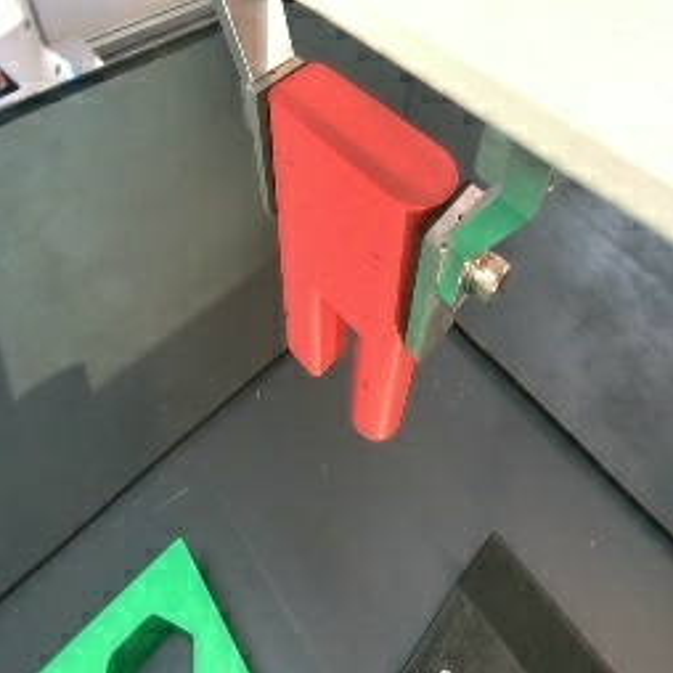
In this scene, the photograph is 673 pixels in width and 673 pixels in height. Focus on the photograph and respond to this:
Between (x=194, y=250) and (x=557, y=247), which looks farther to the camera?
(x=557, y=247)

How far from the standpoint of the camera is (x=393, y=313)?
12.9 cm

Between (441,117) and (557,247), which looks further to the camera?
(441,117)

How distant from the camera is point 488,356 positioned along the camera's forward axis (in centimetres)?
40.8

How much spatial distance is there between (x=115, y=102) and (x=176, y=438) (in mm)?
199

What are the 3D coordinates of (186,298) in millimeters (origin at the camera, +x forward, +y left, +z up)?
(335, 122, 24)

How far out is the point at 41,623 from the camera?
279mm

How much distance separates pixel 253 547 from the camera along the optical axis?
0.312m

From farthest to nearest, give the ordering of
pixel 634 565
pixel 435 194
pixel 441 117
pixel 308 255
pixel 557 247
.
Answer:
pixel 441 117
pixel 557 247
pixel 634 565
pixel 308 255
pixel 435 194

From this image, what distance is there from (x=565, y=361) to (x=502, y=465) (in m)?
0.090

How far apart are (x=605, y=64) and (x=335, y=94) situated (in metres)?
0.080

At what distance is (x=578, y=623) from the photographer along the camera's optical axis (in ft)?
0.993

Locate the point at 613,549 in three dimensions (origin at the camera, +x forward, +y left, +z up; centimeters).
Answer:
(33.0, -22.0, -12.7)

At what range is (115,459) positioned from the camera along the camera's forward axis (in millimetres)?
312

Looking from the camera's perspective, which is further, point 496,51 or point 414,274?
point 414,274

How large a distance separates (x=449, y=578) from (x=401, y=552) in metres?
0.038

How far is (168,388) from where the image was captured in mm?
331

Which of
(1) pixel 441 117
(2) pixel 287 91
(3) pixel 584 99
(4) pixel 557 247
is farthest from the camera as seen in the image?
(1) pixel 441 117

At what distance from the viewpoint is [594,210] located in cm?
36.3

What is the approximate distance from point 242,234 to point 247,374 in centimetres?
9.3

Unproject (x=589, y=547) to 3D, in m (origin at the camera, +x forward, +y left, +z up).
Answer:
(0.329, -0.201, -0.126)

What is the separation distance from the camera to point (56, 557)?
29.8 cm

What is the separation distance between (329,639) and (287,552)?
2.16 inches
